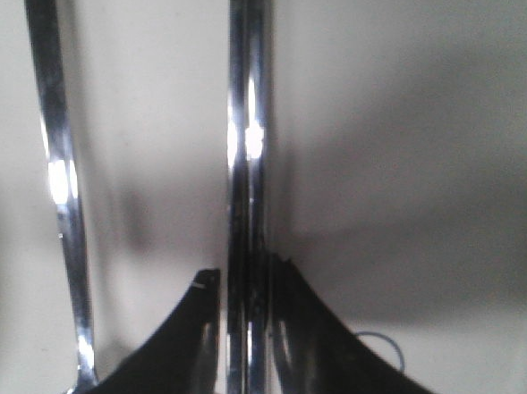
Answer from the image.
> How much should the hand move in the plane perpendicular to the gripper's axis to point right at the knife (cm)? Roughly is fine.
left: 0 centimetres; up: 5 centimetres
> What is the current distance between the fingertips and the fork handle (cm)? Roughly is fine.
approximately 7 centimetres
